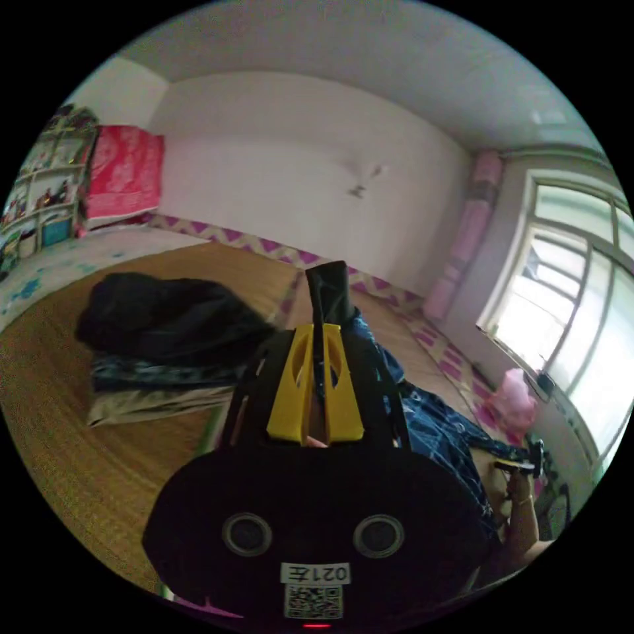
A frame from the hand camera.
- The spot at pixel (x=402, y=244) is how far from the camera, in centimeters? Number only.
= 199.9
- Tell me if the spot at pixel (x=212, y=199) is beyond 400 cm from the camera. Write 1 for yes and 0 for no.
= 0
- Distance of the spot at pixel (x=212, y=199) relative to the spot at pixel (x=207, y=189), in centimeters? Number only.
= 14.6
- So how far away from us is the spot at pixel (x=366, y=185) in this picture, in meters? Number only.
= 1.665
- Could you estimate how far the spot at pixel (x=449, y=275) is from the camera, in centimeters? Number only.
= 185.2
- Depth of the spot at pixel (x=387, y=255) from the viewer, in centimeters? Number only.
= 207.3
